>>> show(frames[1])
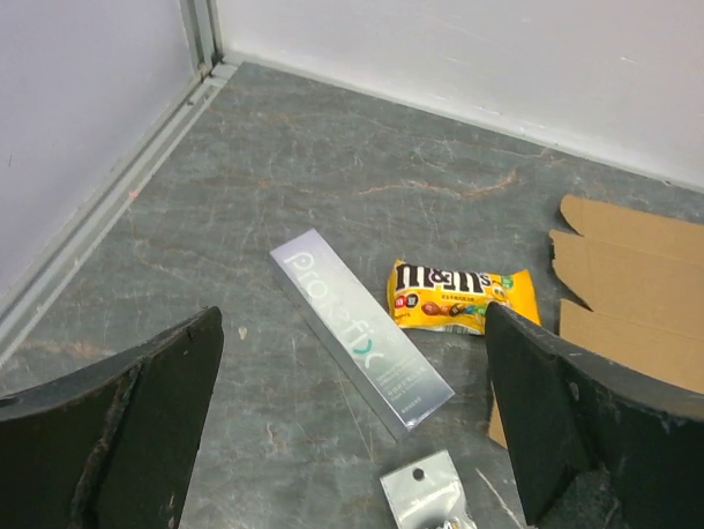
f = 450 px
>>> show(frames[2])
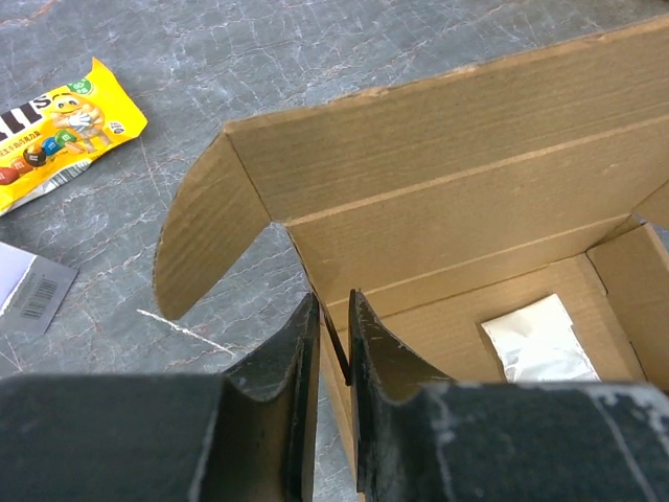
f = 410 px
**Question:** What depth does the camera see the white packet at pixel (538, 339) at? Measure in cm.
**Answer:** 23.8

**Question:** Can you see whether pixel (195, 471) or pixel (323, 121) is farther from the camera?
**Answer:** pixel (323, 121)

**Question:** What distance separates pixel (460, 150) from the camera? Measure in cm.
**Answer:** 11.1

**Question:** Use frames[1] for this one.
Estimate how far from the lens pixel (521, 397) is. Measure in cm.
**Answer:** 11.7

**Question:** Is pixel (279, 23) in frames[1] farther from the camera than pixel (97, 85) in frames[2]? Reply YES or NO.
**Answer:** YES

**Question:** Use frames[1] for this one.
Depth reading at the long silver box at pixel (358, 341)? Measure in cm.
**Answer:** 32.2

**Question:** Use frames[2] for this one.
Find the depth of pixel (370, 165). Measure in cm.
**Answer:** 10.6

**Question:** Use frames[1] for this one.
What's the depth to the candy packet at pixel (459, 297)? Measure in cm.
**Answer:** 35.5

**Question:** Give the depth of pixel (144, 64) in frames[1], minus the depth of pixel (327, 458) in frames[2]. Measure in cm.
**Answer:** 25.0

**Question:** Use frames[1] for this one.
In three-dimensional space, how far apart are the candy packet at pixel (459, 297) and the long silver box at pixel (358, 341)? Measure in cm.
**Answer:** 9.1

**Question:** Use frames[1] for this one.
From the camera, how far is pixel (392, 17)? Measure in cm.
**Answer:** 48.5

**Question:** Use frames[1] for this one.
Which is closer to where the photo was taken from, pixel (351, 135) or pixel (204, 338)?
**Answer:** pixel (204, 338)

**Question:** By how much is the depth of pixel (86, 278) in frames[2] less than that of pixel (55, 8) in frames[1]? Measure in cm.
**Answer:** 9.8

